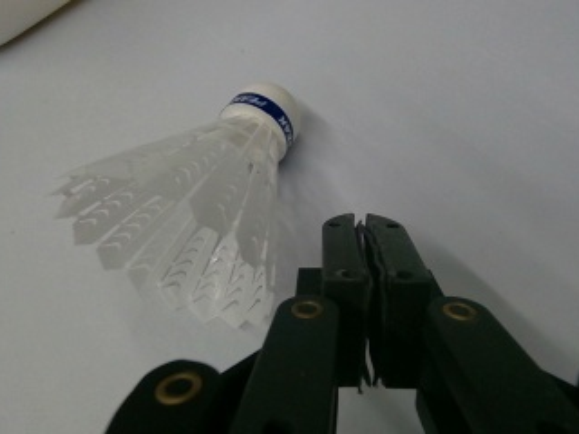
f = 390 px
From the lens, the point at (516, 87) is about thirteen centimetres away.
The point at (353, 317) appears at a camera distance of seven centimetres.
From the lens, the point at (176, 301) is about fourteen centimetres away.
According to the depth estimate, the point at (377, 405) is ten centimetres from the camera.
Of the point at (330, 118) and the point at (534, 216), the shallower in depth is the point at (534, 216).
